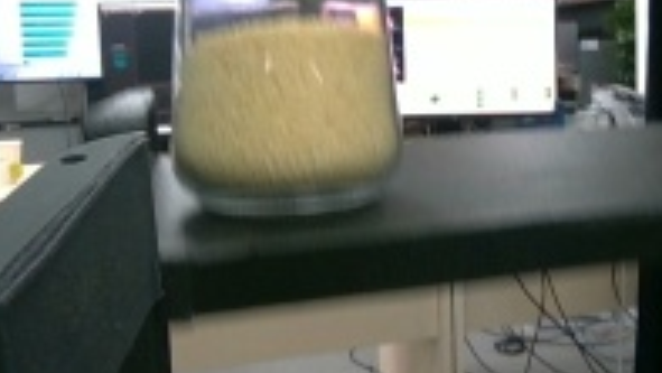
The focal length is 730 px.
Check whether the distance from the camera to the point at <1, 115> exceeds 1.7 m.
=> yes
Report the depth value at the point at <485, 317>. Tell me briefly.
=> I'd estimate 1.56 m.
Can you tell me which is farther away, the point at <660, 364> or the point at <552, 92>? Tell me briefly.
=> The point at <552, 92>.
Is the point at <475, 307> further away from the camera than the point at <535, 55>?
=> no
How far does the point at <482, 42> lie from the point of view of this shot? Tell me briefly.
=> 2.13 m or so.
